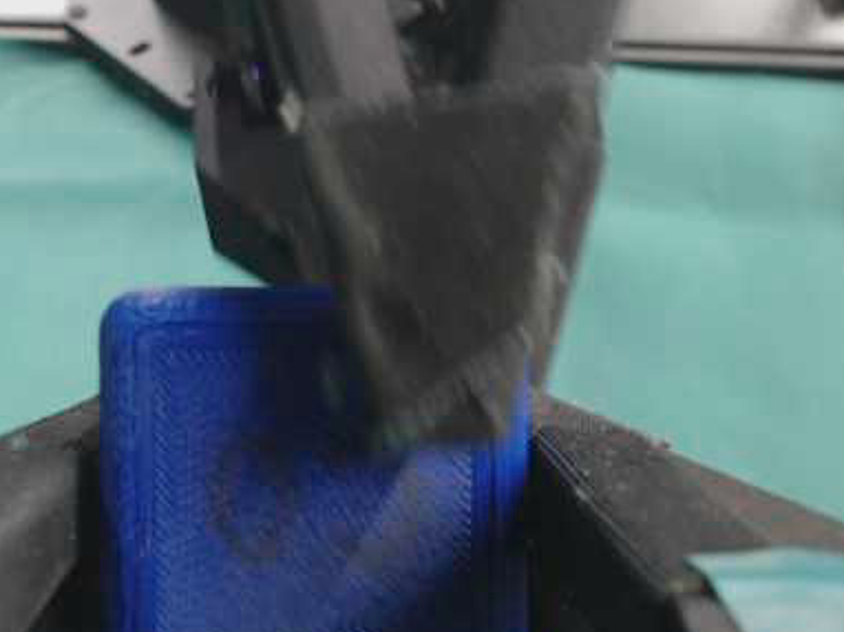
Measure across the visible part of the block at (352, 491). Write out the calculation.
True size ≈ 4.1 cm
Edges: (102, 491), (520, 491)
Apparent size = 520 - 102 = 418 px
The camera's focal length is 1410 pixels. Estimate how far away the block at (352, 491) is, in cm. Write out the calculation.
Depth = focal length * true size / apparent size = 1410 * 4.1 / 418 = 13.8 cm
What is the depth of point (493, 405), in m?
0.126
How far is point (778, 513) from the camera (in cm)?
11.8
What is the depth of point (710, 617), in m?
0.098
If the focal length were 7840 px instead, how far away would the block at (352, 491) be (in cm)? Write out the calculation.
Depth = focal length * true size / apparent size = 7840 * 4.1 / 418 = 76.9 cm
